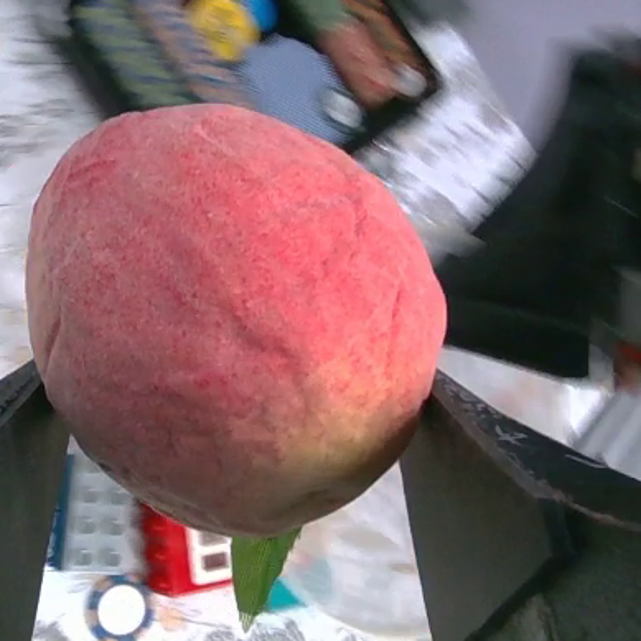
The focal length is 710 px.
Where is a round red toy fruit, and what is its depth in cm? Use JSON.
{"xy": [236, 302], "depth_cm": 10.1}
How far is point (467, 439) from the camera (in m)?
0.097
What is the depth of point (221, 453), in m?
0.102
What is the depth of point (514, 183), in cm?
24.1
